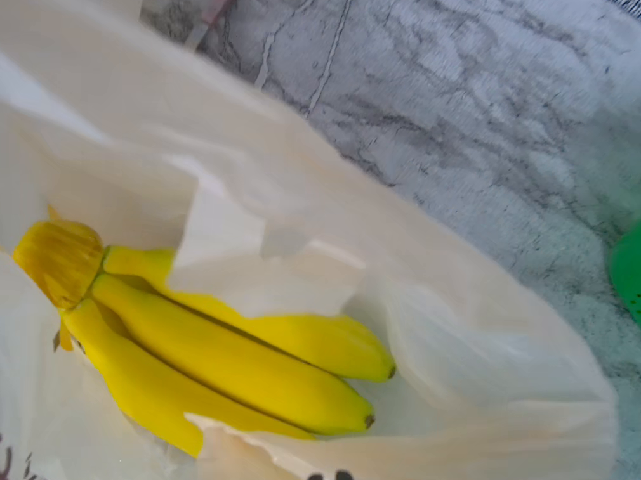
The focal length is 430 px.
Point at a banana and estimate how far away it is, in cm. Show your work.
Position in the image: (284, 387)
Edge pixels: (95, 300), (369, 426)
Apparent size = sqrt((369 - 95)^2 + (426 - 300)^2) = 302 px
Physical size: about 15.6 cm
Depth = focal length * physical size / apparent size = 430 * 15.6 / 302 = 22.2 cm
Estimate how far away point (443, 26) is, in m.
0.40
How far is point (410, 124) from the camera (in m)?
0.36
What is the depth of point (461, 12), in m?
0.40
